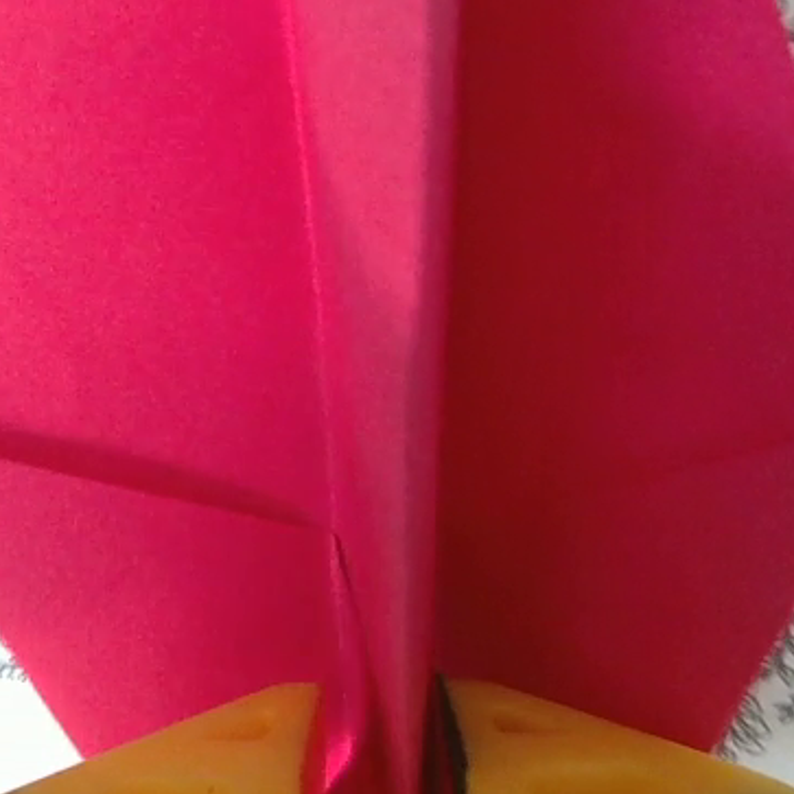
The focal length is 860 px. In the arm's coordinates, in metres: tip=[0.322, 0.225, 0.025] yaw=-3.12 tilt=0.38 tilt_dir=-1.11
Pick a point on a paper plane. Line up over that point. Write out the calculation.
Paper plane: at (388, 307)
Where the gripper would land: (382, 718)
Offset right in the picture: about 0.002 m
Offset up in the picture: about 0.045 m
Picture right, in the arm's axes = (cos(yaw), sin(yaw)) = (cos(-3.12), sin(-3.12)) = (-1.000, -0.022)
Picture up, in the arm's axes = (-sin(yaw), cos(yaw)) = (0.022, -1.000)
Move = offset right * picture right + offset up * picture up = 0.002 * (-1.000, -0.022) + 0.045 * (0.022, -1.000) = (-0.001, -0.045) m
Goal = tip + move = (0.322, 0.225) + (-0.001, -0.045) = (0.321, 0.180) m
Distance to move = sqrt((-0.001)^2 + (-0.045)^2) = 0.045 m
Lined up before moving (within 0.02 m)? 0.045 >= 0.02, so no
